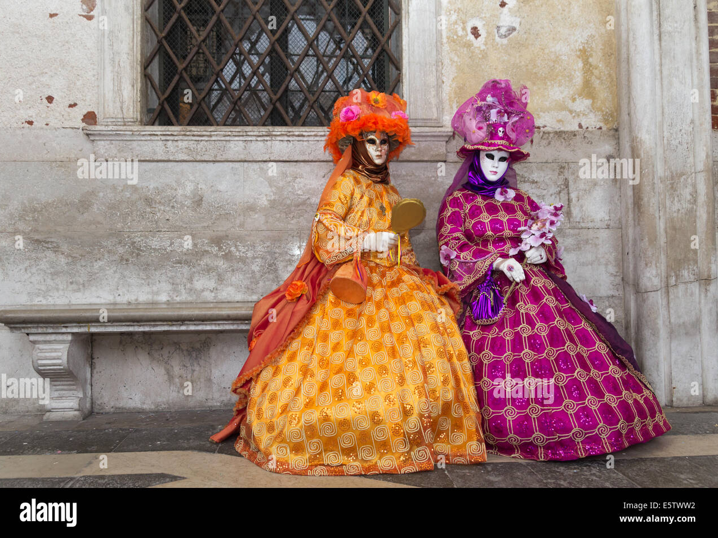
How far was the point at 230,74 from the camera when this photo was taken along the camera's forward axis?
4177 mm

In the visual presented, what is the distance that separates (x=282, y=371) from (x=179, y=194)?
6.12 ft

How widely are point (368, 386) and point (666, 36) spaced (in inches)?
138

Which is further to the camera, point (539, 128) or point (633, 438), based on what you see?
point (539, 128)

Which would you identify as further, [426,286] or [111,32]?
[111,32]

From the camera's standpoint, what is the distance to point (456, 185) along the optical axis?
11.3 ft

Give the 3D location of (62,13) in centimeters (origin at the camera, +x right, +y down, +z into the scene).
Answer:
(-222, -192, 383)

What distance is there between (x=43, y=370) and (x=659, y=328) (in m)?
4.36

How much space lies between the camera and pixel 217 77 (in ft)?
13.5

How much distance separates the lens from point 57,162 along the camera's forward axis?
380 centimetres

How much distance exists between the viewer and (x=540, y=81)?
411 centimetres

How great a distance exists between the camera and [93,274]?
377 cm

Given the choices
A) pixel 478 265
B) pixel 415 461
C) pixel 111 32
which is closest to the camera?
pixel 415 461

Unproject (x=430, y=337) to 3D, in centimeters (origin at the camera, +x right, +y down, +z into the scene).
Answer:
(39, 37, 276)

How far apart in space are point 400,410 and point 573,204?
8.20ft

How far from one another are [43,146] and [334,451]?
3142 millimetres

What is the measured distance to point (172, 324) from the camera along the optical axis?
3.44 metres

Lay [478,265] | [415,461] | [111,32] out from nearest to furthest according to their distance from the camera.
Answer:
[415,461] < [478,265] < [111,32]

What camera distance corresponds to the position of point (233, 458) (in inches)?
108

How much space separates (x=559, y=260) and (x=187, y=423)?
2.74 meters

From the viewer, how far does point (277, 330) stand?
2858 millimetres

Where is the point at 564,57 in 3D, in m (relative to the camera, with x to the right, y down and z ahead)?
(1.66, -1.71, 4.13)
